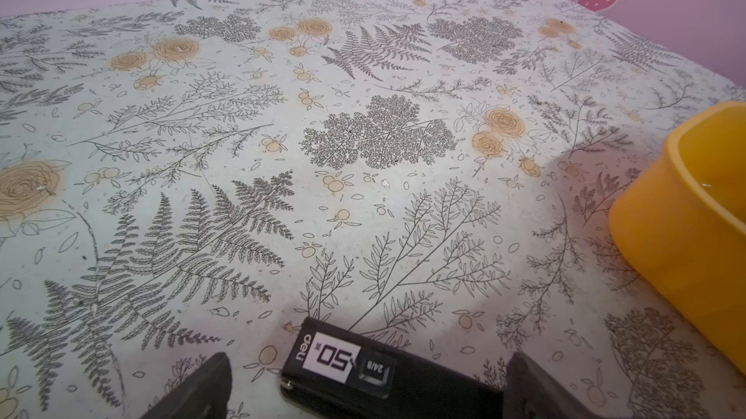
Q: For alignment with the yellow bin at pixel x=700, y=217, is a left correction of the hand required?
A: Nope.
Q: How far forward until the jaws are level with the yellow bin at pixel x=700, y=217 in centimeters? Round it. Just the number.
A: 7
